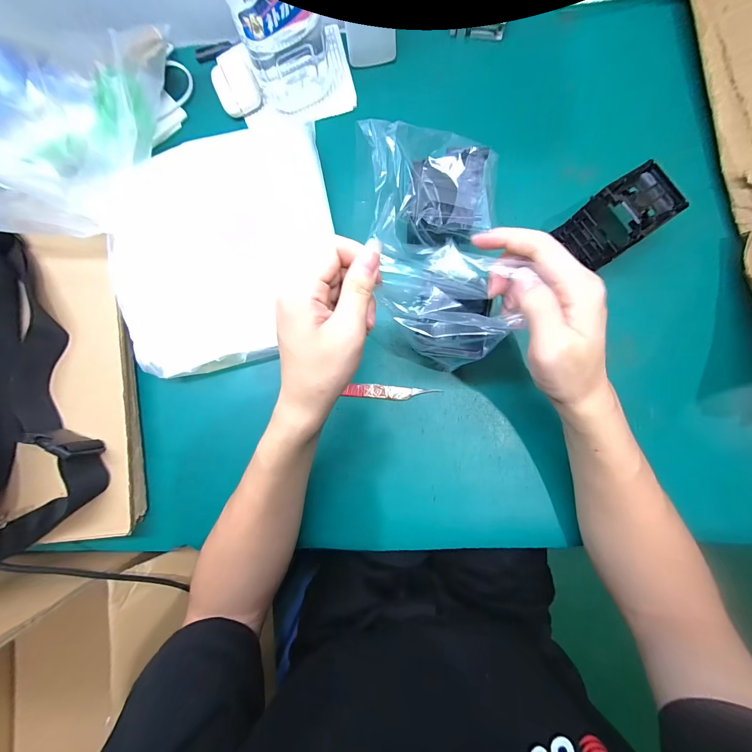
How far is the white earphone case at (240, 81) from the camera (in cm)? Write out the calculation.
Edge pixels: (223, 52), (247, 116)
True size ≈ 7.6 cm
Apparent size = √((247 - 223)² + (116 - 52)²) = 68 px
Focal length ≈ 320 px
Distance = focal length · true size / apparent size = 320 · 7.6 / 68 = 35.8 cm
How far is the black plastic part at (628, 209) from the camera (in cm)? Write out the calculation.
Edge pixels: (569, 252), (671, 181)
True size ≈ 11.8 cm
Apparent size = √((671 - 569)² + (252 - 181)²) = 124 px
Distance = focal length · true size / apparent size = 320 · 11.8 / 124 = 30.5 cm
